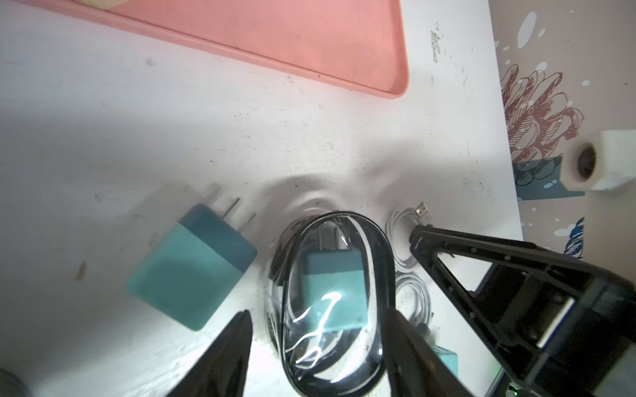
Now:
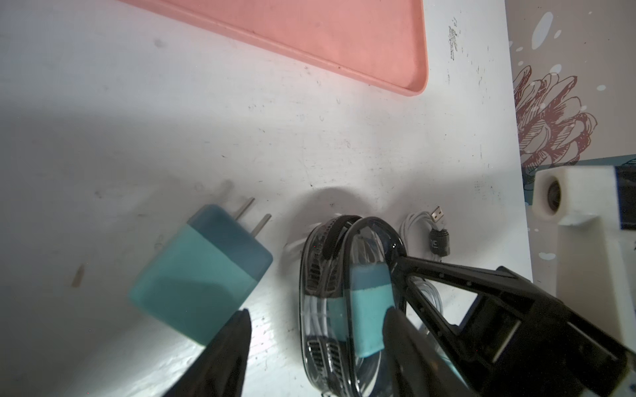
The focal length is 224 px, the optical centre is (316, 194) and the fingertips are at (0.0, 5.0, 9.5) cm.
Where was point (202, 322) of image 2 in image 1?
[194, 309]
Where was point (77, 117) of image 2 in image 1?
[76, 129]
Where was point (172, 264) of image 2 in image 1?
[165, 258]
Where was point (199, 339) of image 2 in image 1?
[192, 327]
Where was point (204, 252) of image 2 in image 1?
[194, 248]
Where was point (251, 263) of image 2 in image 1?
[237, 257]
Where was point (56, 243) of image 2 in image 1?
[60, 242]
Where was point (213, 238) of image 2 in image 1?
[202, 235]
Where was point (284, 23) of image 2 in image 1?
[266, 38]
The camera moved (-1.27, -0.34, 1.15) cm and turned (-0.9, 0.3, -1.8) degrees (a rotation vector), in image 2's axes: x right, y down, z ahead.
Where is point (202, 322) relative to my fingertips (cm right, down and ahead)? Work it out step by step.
In image 1: (194, 309)
Lens distortion: small
Without the rotation = (194, 309) rotated by (0.9, -0.3, 1.8) degrees = (190, 301)
Shift in y = 301 - 322 = -21 px
Pixels from centre = 301 - 194 = 107 px
Depth = (focal length * move down - pixels from centre * move ahead) / shift = (224 * (-0.34) - 107 * 1.15) / (-21) = (-76.16 - 123.05) / (-21) = -199.21 / (-21) = 9.5 cm
Right of the camera: about -4.8 cm
Down from the camera: about 5.1 cm
From the fingertips = (right, down, depth) - fingertips = (-4.8, 5.1, 9.5) - (0.0, 5.0, 9.5) = (-4.8, 0.1, 0.0) cm
Between the fingers? maybe
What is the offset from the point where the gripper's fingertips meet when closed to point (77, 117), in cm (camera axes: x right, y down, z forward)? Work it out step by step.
In image 1: (76, 129)
Lens distortion: small
Without the rotation = (76, 129) rotated by (0.9, -0.3, 1.8) degrees = (75, 117)
Shift in x = 75 - 77 = -2 px, too small to triangulate
Depth: about 9.3 cm
Right of the camera: about -10.0 cm
Down from the camera: about -3.0 cm
From the fingertips = (right, down, depth) - fingertips = (-10.0, -3.0, 9.3) - (0.0, 5.0, 9.5) = (-10.0, -8.0, -0.2) cm
Between the fingers? no
